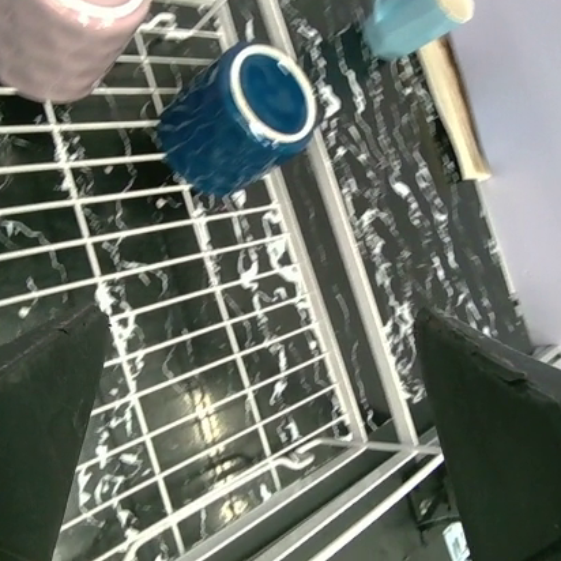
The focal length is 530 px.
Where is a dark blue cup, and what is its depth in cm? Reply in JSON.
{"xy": [245, 115], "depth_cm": 33.5}
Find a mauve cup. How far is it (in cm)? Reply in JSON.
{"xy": [57, 2], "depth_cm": 27.2}
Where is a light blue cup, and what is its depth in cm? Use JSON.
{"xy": [424, 2], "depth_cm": 58.4}
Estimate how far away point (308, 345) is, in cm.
49.7
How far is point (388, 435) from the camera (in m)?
0.54
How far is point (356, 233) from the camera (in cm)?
57.3
